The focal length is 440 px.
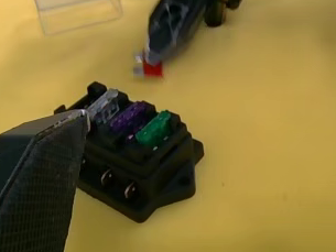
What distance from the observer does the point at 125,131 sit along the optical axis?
0.186 m

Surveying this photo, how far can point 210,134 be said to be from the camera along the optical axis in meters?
0.222

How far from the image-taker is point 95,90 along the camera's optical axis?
0.209 metres

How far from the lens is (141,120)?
19.2 centimetres

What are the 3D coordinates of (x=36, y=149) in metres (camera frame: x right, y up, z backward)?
(-0.022, -0.004, -0.076)

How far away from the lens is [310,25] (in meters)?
0.294

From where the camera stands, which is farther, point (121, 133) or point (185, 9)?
point (185, 9)

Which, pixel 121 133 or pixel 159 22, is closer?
pixel 121 133

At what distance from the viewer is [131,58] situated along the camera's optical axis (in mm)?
281

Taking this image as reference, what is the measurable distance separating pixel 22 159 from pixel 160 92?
7.23 inches

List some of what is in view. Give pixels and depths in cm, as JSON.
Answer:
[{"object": "tiny red blade fuse", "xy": [152, 66], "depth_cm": 26.3}]

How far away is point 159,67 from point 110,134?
0.300 feet

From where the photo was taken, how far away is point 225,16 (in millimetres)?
302

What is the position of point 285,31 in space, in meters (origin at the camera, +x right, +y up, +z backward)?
(0.081, 0.065, -0.290)

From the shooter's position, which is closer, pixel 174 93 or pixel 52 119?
pixel 52 119

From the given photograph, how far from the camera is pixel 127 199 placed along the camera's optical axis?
0.600 ft

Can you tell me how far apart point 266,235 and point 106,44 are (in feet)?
0.574
